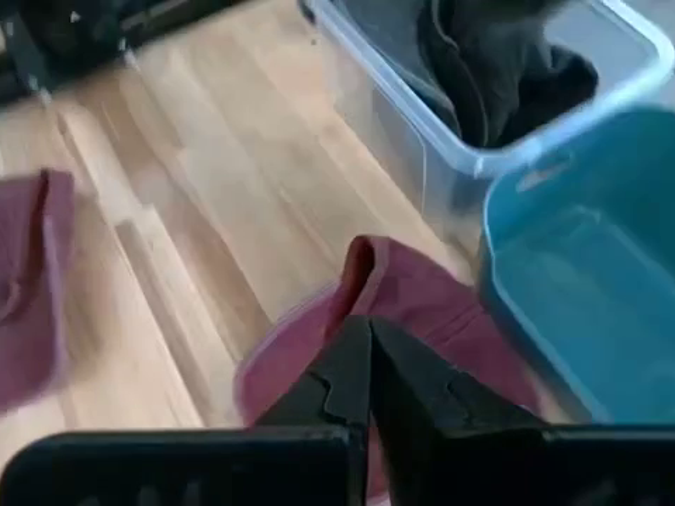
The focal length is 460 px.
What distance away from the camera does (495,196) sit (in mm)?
317

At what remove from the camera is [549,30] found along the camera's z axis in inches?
13.99

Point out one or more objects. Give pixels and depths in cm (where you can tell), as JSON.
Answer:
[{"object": "clear bin", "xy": [435, 141]}, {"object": "teal bin", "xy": [632, 267], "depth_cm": 39.7}]

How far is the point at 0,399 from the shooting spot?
375 millimetres

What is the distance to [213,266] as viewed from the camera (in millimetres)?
427

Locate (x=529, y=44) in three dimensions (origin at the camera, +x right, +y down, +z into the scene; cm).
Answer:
(14.8, -16.1, 35.4)

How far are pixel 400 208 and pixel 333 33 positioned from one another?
0.556ft

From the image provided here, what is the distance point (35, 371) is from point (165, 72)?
35.3 cm

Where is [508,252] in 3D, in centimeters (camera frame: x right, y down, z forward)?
(15.3, -0.1, 41.3)

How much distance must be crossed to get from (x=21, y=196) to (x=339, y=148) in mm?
309

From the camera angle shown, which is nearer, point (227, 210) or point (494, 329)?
point (494, 329)

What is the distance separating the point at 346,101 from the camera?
45.5 centimetres

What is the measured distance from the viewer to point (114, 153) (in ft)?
1.60

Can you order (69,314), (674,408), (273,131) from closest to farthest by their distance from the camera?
(674,408)
(69,314)
(273,131)

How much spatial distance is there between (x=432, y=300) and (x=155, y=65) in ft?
1.40

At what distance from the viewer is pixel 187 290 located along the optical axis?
0.42 metres

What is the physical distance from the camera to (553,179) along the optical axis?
1.206 feet

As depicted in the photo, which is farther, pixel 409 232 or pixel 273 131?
pixel 273 131
